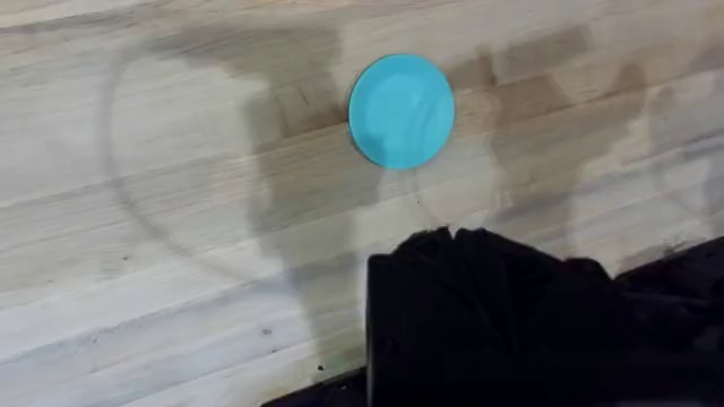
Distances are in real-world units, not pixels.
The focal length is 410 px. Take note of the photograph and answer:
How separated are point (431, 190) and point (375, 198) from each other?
0.218ft

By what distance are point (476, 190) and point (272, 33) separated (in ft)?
0.909

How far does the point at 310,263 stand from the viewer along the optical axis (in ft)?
1.476

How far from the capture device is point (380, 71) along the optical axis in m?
0.410

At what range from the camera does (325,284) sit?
0.460m

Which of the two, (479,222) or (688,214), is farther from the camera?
(688,214)

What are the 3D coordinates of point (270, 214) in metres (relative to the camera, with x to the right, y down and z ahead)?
(-0.090, 0.007, 0.425)

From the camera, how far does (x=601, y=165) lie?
1.689 ft

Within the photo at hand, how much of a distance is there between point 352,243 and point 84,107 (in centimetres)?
28.2

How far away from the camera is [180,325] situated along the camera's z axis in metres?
0.430

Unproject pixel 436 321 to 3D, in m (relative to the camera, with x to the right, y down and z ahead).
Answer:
(0.025, 0.037, 0.134)

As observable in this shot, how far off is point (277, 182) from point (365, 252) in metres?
0.126

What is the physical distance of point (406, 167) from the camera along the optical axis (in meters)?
0.442

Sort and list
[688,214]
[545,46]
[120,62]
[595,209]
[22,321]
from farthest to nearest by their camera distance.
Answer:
[688,214], [595,209], [545,46], [22,321], [120,62]

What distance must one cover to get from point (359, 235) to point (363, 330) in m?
0.120

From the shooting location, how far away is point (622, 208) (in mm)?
542

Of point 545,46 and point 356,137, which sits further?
point 545,46

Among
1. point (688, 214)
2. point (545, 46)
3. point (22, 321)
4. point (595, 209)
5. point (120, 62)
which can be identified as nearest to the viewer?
point (120, 62)

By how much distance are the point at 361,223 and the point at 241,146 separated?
14.9cm

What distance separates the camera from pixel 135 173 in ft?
1.254

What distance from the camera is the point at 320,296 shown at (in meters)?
0.463

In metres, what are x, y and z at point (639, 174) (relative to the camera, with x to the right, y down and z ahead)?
(0.364, -0.043, 0.534)
